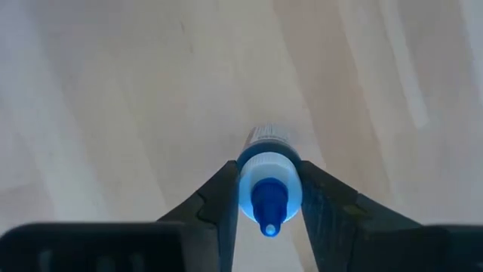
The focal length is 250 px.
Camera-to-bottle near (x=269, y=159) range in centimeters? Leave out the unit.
9.7
